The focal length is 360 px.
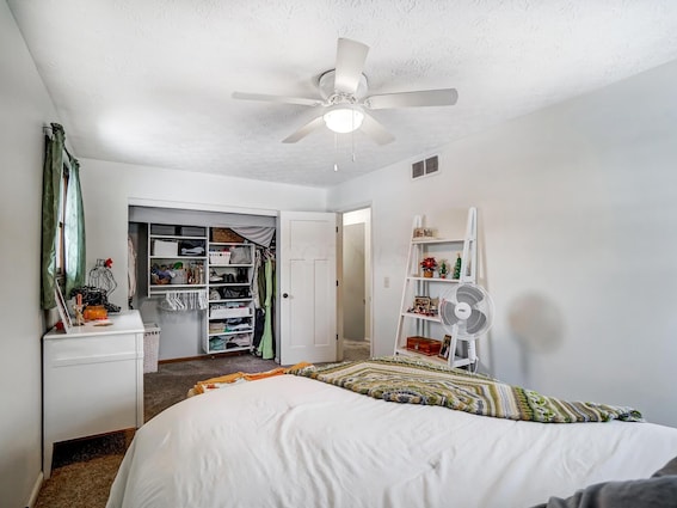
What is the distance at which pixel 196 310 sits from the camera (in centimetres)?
474

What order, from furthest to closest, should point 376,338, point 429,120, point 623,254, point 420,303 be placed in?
point 376,338 > point 420,303 > point 429,120 > point 623,254

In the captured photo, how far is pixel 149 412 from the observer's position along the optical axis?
2996 mm

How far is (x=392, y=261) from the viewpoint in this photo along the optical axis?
385 cm

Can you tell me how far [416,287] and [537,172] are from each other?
4.88 ft

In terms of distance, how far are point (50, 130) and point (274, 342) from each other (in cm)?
336

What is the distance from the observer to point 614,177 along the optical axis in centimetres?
214

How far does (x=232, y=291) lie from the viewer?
5.05 m

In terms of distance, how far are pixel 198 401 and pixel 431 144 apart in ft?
8.97

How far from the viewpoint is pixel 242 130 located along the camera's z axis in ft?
9.25

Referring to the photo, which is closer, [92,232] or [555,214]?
[555,214]

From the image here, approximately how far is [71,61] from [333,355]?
3846 mm

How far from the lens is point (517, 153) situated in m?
2.67

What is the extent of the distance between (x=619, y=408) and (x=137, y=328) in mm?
2710

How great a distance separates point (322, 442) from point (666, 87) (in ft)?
8.20

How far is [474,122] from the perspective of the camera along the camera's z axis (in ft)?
8.92

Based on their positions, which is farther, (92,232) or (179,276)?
(179,276)

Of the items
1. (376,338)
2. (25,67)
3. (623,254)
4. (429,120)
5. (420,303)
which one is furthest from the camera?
(376,338)

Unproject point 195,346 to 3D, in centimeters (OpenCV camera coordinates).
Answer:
(-191, 123, 473)

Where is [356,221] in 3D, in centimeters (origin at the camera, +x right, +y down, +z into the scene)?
(30, -54, 598)

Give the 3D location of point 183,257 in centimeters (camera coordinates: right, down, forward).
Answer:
(-202, 5, 460)

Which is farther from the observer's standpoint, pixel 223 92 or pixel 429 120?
pixel 429 120

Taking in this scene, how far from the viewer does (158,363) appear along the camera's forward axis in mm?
4387
